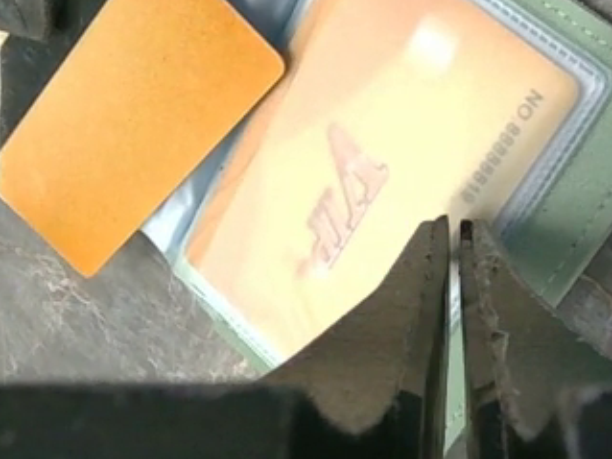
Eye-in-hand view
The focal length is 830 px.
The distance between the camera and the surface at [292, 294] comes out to 0.18 meters.
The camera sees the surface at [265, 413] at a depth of 0.04 meters.
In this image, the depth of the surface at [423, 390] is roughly 0.08 meters.
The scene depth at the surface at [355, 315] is 0.10 meters.
